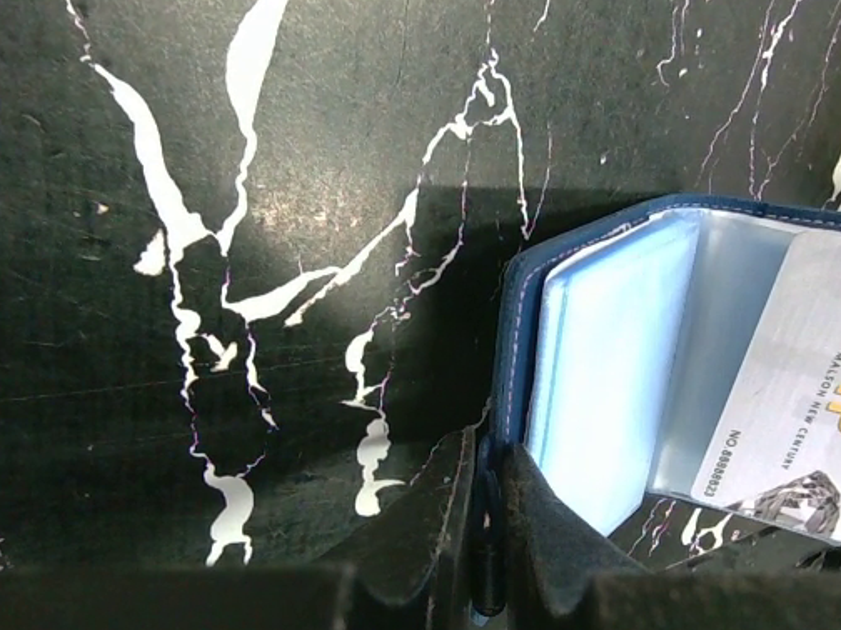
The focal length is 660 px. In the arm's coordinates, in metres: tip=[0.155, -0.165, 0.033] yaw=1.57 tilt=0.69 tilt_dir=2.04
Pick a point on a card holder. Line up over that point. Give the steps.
Card holder: pixel (629, 319)
Where the gripper would land: (443, 410)
Error right in the image: about 0.038 m
Error up in the image: about 0.023 m
Image right, in the arm's axes = (cos(yaw), sin(yaw)) = (cos(1.57), sin(1.57)) = (0.001, 1.000)
Image up, in the arm's axes = (-sin(yaw), cos(yaw)) = (-1.000, 0.001)
Move = error right * image right + error up * image up = 0.038 * (0.001, 1.000) + 0.023 * (-1.000, 0.001) = (-0.023, 0.038) m
New position = tip + move = (0.155, -0.165) + (-0.023, 0.038) = (0.132, -0.127) m
Length of the move = sqrt((-0.023)^2 + 0.038^2) = 0.044 m
Lined up already (within 0.02 m)? 0.044 >= 0.02, so no
